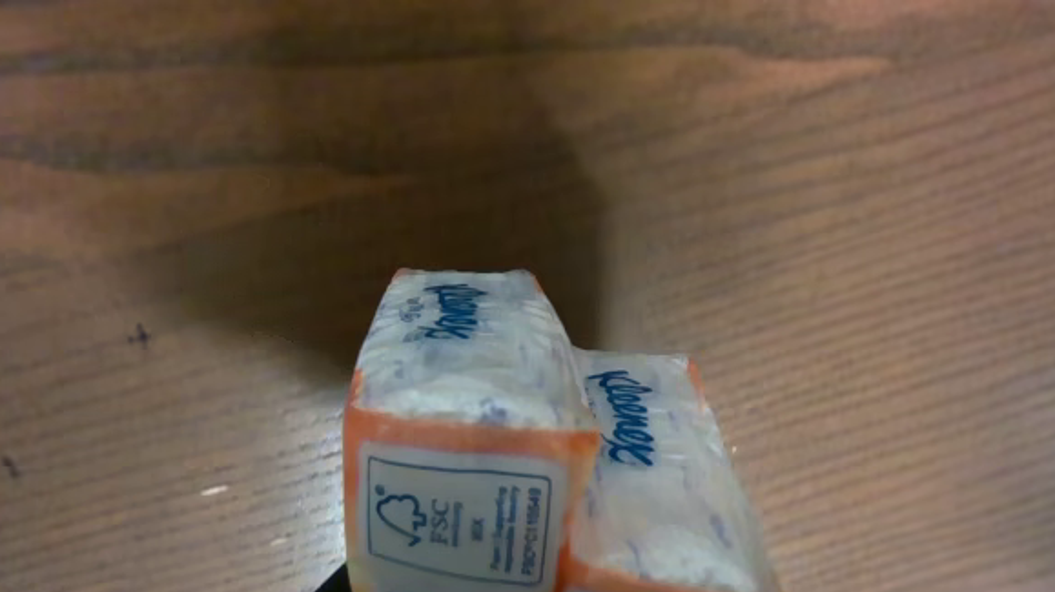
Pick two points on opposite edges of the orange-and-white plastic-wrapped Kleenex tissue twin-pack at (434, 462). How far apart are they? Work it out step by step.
True size ≈ 2.5 cm
Endpoints: (345, 462), (593, 462)
Size in the image = 593 − 345 = 248 px
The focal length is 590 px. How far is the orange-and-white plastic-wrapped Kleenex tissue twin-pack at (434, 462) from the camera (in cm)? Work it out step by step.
Distance = focal length × true size ÷ size in the image = 590 × 2.5 ÷ 248 = 5.9 cm
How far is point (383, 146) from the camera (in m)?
0.112
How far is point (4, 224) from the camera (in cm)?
10.6
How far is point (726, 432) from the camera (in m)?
0.139
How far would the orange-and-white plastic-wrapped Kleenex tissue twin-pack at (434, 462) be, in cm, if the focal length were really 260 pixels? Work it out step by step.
Distance = focal length × true size ÷ size in the image = 260 × 2.5 ÷ 248 = 2.6 cm
